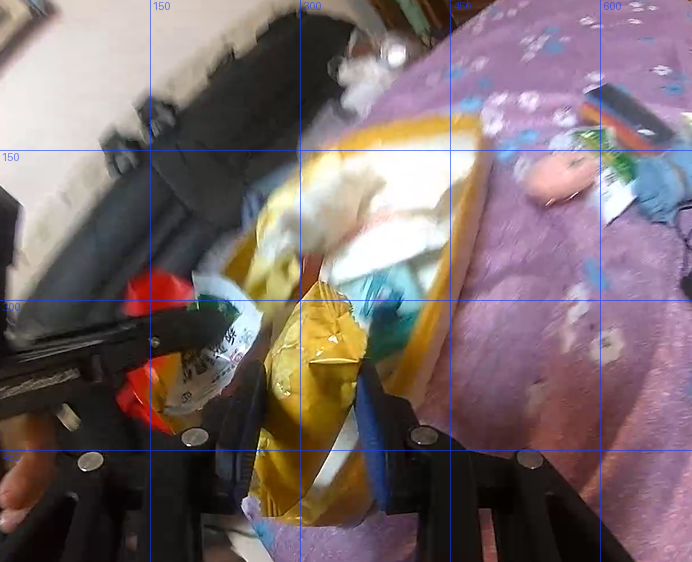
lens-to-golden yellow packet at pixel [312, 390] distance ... 11 centimetres
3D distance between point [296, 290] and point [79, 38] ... 142 centimetres
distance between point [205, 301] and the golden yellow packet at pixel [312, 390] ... 9 centimetres
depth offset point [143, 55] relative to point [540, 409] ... 83 centimetres
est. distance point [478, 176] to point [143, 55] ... 139 centimetres
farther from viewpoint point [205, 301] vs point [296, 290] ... point [296, 290]
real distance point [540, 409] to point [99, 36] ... 157 centimetres
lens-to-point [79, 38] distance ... 80 centimetres
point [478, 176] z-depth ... 22 centimetres
